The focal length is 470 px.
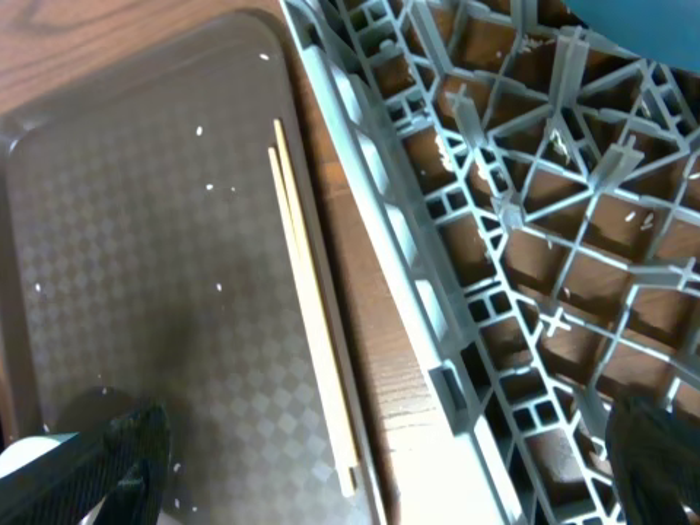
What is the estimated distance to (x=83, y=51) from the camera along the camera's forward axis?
41.1cm

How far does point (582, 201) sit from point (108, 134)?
14.13 inches

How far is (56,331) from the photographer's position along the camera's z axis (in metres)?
0.409

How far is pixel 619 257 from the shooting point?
0.842 ft

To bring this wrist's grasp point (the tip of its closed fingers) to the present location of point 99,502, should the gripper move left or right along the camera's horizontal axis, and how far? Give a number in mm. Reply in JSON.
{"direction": "left", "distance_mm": 43}

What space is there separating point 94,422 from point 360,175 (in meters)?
0.320

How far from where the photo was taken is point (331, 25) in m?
0.284

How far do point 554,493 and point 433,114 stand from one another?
0.777 feet

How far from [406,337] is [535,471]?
109mm

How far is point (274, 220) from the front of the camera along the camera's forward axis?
33.9 cm

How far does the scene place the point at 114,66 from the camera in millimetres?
398

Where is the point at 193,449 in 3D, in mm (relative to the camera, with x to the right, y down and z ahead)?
(-114, 137, 357)

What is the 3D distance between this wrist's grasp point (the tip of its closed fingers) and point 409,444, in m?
0.226

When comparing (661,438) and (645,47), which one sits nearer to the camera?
(661,438)

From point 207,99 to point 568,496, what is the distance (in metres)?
0.360

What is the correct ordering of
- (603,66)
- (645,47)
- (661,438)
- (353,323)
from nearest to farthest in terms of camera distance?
(661,438)
(645,47)
(603,66)
(353,323)

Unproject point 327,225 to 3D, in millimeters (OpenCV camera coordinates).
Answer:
(-15, -25, 328)

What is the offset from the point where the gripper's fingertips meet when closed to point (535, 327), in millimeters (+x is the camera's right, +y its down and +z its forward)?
(99, 3, 170)

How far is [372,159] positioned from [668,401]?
0.649ft

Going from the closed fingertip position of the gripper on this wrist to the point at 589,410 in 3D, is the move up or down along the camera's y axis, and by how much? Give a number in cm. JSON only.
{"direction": "down", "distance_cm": 4.7}

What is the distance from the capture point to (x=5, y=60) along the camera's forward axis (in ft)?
1.455

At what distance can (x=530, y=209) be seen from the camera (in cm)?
27.1

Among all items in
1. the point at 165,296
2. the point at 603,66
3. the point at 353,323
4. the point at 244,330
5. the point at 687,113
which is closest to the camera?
the point at 687,113

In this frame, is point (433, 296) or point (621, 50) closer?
point (433, 296)

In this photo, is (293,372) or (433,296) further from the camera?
(293,372)

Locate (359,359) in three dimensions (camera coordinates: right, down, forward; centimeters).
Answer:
(0.7, 6.5, 31.6)

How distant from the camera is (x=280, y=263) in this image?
1.103 feet
